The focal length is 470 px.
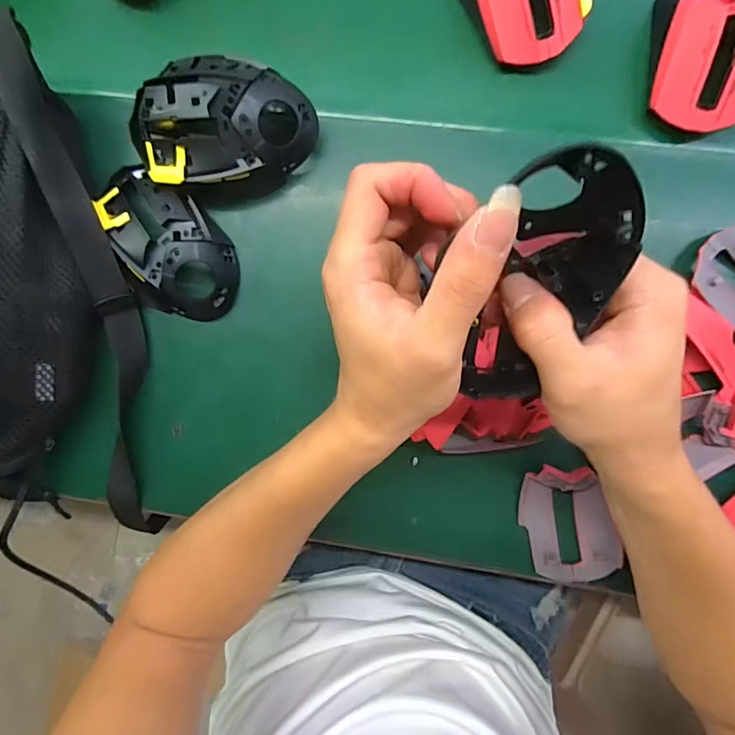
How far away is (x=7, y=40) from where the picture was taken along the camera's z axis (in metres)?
0.24

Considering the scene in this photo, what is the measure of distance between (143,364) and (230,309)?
74 mm

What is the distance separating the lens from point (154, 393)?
0.33m

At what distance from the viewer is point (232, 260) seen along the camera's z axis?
1.066ft

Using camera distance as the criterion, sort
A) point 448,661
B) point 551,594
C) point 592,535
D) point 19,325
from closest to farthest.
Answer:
point 19,325 → point 592,535 → point 448,661 → point 551,594

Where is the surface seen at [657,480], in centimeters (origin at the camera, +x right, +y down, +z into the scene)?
(13.1, 5.1, 23.2)

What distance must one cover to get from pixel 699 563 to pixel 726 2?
0.32 m

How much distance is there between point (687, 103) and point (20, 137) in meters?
0.41

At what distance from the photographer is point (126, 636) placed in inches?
10.94

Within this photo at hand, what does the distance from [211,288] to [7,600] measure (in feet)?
3.72

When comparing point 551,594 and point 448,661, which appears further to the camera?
point 551,594

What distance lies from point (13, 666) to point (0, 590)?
19.3 centimetres

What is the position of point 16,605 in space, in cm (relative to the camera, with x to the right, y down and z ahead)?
(-79.5, 53.5, 102.9)

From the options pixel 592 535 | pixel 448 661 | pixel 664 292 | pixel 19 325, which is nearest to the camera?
pixel 664 292

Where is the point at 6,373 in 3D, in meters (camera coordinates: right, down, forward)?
(-0.227, 0.003, 0.278)

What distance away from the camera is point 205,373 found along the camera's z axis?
330 millimetres

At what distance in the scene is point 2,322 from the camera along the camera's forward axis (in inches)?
10.54

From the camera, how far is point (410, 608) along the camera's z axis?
1.350 ft

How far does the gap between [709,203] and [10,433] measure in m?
0.49

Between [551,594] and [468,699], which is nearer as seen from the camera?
[468,699]

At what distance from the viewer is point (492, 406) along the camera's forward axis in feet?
1.00

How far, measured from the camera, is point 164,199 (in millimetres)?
301

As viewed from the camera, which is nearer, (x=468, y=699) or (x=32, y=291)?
(x=32, y=291)
